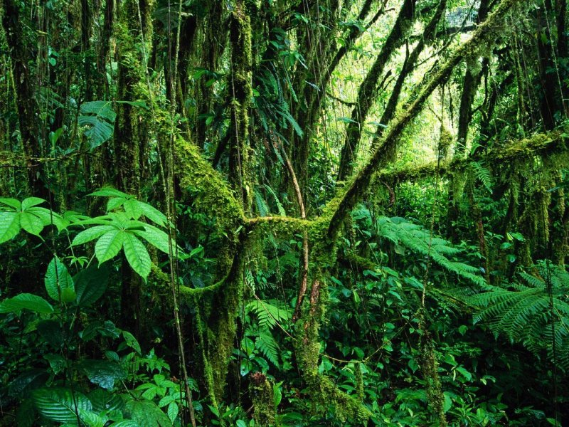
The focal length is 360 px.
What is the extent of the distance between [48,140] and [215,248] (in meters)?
1.20

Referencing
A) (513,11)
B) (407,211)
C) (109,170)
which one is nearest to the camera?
(513,11)

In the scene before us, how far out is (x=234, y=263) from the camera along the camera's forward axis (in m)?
1.35

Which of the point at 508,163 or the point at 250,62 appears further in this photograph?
the point at 250,62

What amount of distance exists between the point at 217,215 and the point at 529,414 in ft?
7.30

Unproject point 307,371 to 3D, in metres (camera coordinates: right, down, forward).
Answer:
(0.09, 0.62, 1.43)

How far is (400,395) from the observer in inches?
86.0

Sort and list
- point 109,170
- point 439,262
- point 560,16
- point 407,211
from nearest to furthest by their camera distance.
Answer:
point 109,170 < point 439,262 < point 560,16 < point 407,211

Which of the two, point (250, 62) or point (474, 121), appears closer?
point (250, 62)

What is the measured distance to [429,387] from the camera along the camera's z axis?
1440 mm

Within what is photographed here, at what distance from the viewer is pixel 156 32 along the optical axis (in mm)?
2223

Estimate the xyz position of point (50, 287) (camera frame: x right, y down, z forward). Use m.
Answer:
(-0.81, 0.25, 1.26)

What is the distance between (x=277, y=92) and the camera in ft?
6.75

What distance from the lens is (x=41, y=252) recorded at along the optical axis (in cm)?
219

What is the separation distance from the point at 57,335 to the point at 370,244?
200 cm

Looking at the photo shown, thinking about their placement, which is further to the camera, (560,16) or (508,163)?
(560,16)

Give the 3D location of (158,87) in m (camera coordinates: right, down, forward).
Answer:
(-0.72, -0.72, 2.09)

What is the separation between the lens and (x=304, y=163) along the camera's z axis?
2725 millimetres

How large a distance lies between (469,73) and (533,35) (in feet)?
1.86

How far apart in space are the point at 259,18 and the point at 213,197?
1397 millimetres

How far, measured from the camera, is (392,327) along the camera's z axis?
2.62m

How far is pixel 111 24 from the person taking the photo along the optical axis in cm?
203

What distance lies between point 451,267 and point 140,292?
6.65 ft
